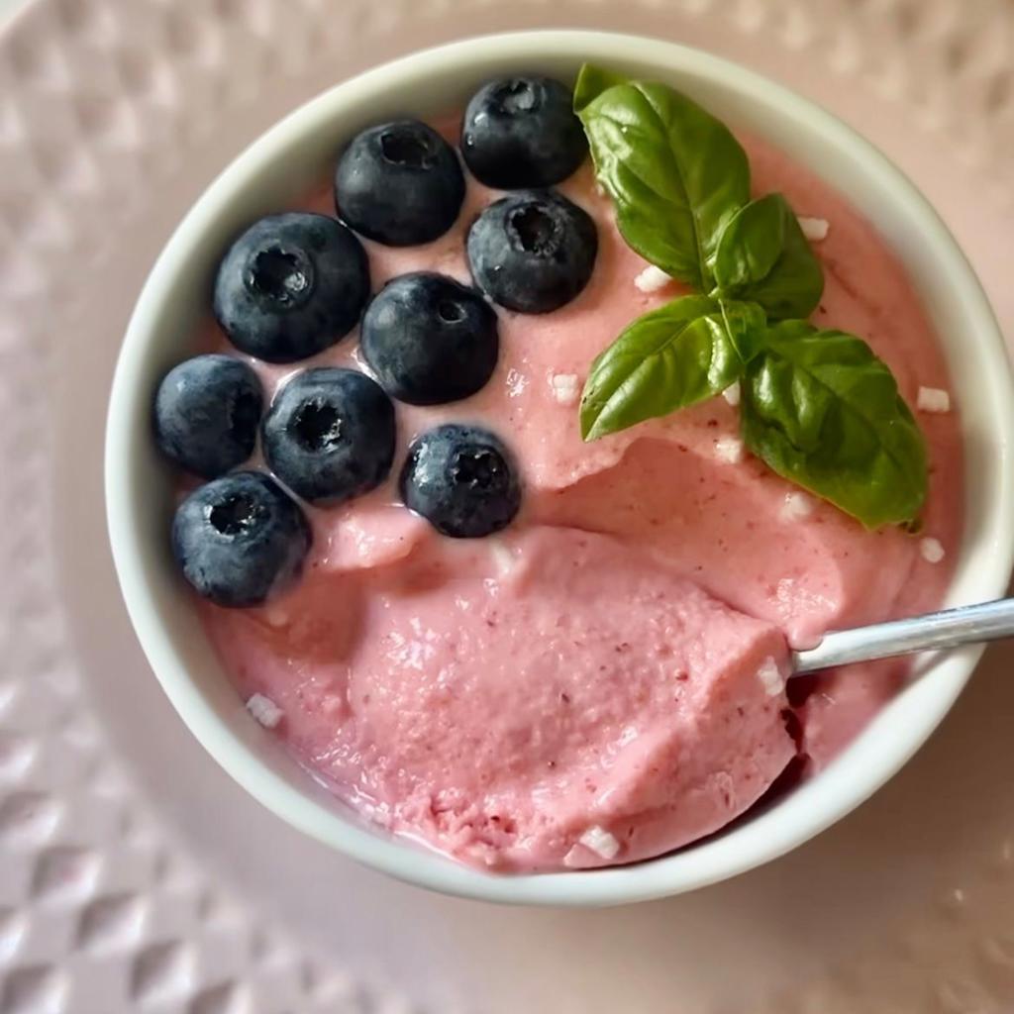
What gripper opening do I need for the green basil leaf at (665, 173), in centimetres?
Answer: 1.5
What is the real-world size of the basil sprig at (736, 308) at its longest, in centimetres?
Answer: 5.9
Width across the blueberry at (292, 287), please. (Unit: centimetres)
Answer: 1.8
